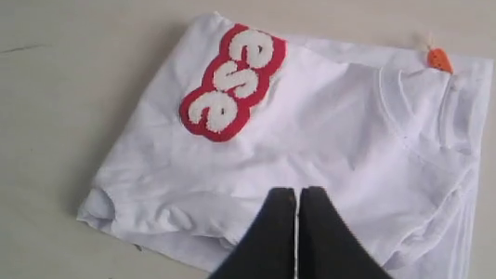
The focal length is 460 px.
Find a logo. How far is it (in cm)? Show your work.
Location: (236, 79)
Edges: (200, 134), (264, 33)
Apparent size = √((264 − 200)² + (134 − 33)²) = 120 px
Actual size ≈ 11.3 cm
Depth = focal length × actual size ÷ apparent size = 460 × 11.3 ÷ 120 = 43.3 cm
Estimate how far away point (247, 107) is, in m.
0.409
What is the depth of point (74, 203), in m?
0.426
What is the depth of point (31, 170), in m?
0.451
